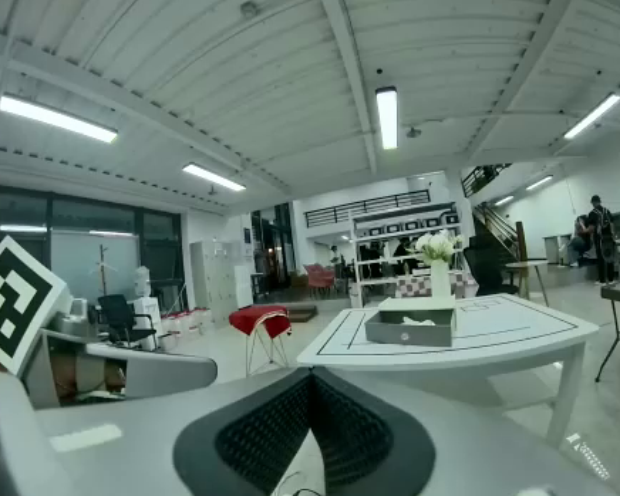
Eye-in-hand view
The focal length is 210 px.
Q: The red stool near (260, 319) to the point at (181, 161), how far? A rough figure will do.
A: 279 cm
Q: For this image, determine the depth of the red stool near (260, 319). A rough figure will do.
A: 175 cm
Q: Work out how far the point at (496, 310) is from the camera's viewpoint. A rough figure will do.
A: 60 cm
